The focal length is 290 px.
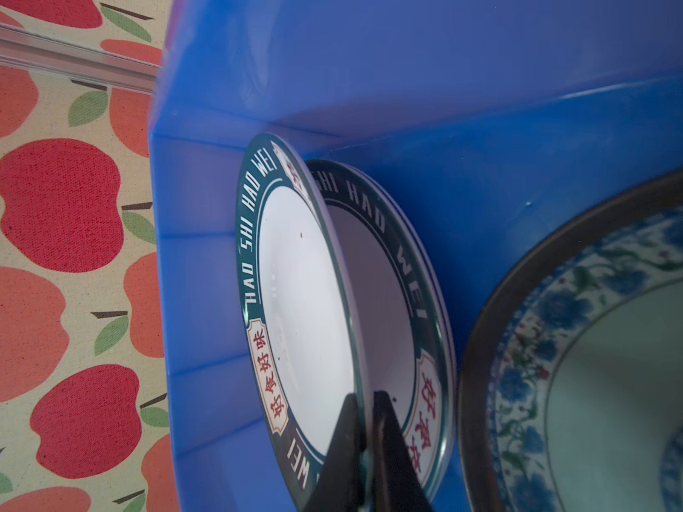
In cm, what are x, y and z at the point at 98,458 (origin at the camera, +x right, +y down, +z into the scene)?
(-42.0, 32.8, 55.0)

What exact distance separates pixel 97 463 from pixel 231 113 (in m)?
0.690

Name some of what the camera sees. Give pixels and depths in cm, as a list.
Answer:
- teal patterned plate (616, 354): 7.2 cm
- tilted white lettered plate (301, 301): 16.7 cm

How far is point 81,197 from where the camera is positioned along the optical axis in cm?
47.2

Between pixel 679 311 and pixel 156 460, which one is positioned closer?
pixel 679 311

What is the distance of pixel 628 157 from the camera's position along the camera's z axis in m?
0.069

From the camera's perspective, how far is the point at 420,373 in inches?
4.36

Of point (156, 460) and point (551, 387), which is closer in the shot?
point (551, 387)

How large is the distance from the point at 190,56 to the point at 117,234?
0.535 m

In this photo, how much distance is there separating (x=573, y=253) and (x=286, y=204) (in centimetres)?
12.3

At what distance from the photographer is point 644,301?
66mm

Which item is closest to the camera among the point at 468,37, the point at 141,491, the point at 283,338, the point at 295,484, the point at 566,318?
the point at 468,37

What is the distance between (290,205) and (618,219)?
126 mm

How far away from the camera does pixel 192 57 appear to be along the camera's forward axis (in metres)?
0.081

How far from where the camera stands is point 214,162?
0.686 ft

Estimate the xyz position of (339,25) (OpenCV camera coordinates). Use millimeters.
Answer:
(0, -45, 58)

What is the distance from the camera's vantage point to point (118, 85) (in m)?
0.464

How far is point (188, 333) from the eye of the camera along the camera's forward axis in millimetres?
223
